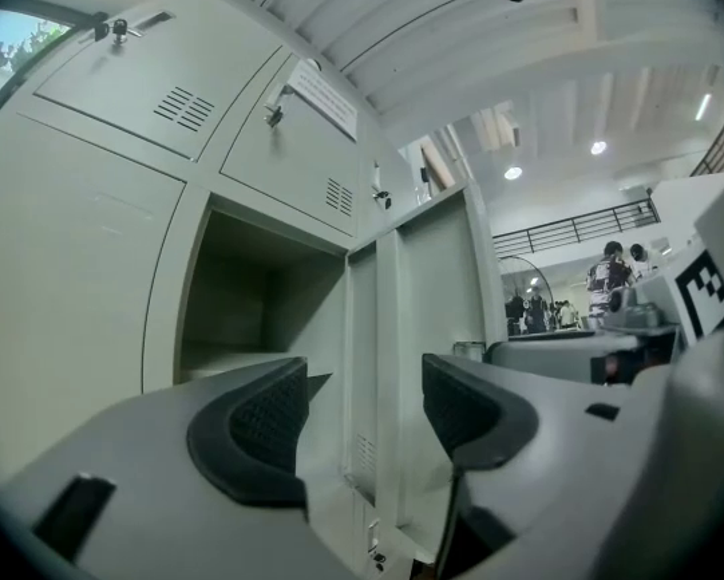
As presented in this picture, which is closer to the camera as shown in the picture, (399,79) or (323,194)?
(323,194)

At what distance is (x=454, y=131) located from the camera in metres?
3.371

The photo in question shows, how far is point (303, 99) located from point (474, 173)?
19.608ft

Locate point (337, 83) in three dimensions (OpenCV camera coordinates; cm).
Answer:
(-17.6, -137.9, 95.2)

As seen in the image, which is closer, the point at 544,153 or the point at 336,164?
the point at 336,164

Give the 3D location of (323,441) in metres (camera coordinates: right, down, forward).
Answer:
(-0.078, 0.305, 0.361)

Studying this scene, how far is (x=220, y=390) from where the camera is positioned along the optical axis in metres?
0.056

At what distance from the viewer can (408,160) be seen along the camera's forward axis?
6.578 feet

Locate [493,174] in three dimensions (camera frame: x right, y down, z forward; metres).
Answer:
(3.663, -3.120, 4.437)

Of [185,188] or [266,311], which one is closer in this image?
[185,188]

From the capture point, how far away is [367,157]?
1.511ft

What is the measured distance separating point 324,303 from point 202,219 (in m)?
0.278

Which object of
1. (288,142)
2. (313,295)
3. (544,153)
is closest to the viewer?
(288,142)

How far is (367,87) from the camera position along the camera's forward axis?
3.587 ft

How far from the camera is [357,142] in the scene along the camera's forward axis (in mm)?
436

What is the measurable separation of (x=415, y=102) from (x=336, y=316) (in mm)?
1678

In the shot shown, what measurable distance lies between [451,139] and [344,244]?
195.38 inches

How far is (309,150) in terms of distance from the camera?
1.027 ft

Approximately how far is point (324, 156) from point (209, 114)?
8.58 inches

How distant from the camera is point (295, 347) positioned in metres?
0.471

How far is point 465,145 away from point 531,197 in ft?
9.268

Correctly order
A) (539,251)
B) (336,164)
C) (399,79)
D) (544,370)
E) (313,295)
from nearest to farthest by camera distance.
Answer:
(544,370)
(336,164)
(313,295)
(399,79)
(539,251)

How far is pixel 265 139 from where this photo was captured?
0.802 feet
